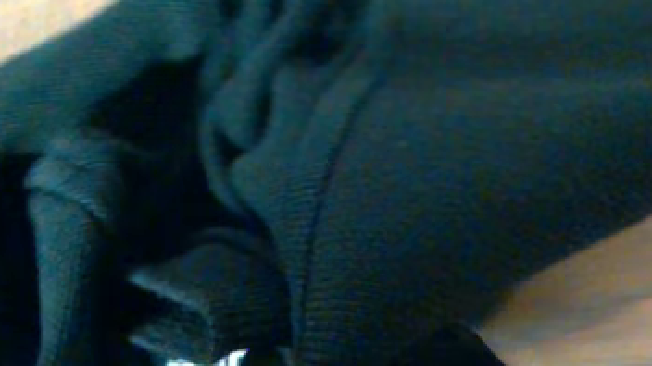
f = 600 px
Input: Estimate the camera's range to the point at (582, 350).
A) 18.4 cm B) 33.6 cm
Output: A
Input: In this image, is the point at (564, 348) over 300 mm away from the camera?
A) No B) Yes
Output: A
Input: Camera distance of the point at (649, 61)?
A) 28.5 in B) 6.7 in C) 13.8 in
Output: B
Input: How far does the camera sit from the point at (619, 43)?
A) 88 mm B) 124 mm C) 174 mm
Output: C
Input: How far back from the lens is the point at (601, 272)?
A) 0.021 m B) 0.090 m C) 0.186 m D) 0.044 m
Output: C
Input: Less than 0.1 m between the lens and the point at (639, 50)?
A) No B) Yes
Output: A
